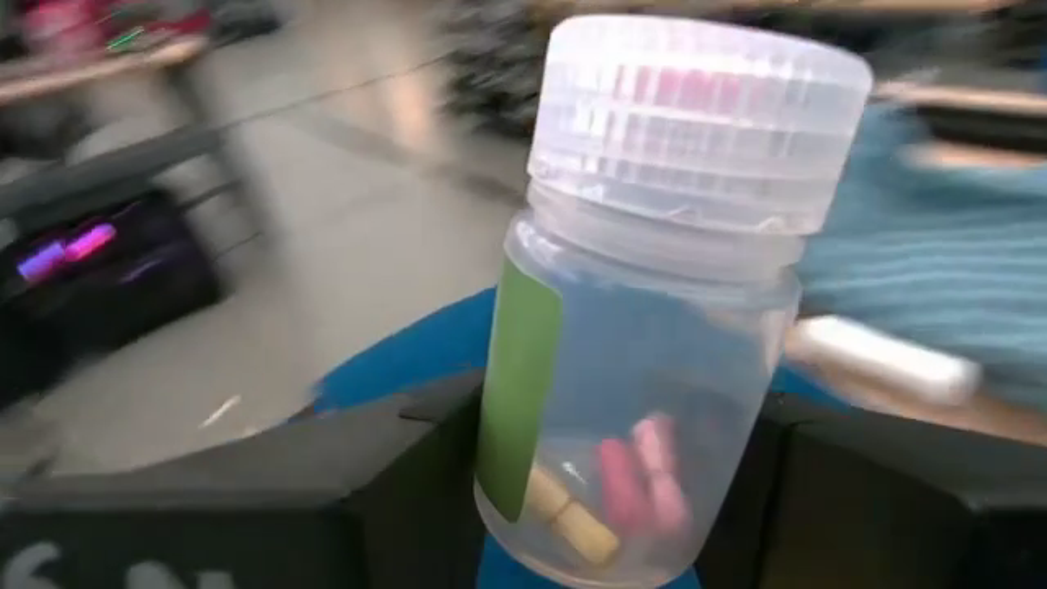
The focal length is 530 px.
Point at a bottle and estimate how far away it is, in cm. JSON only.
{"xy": [699, 113], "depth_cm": 6.0}
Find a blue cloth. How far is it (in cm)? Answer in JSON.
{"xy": [925, 260], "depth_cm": 31.1}
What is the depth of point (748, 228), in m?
0.062
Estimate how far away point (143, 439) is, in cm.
148.1
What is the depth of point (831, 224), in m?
0.337
